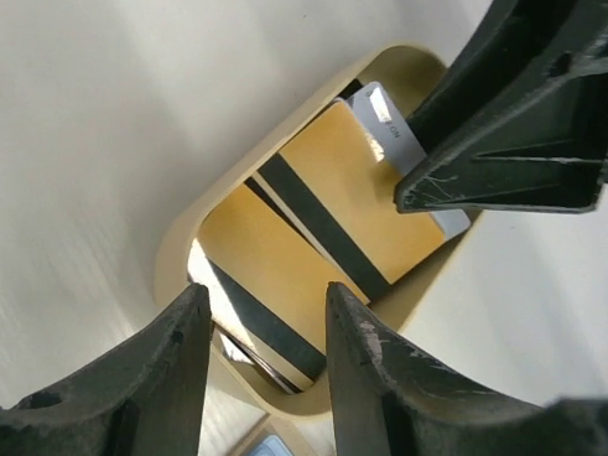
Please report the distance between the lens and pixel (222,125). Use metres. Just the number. 0.252
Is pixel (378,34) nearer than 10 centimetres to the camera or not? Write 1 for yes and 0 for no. 0
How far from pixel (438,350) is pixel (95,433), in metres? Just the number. 0.285
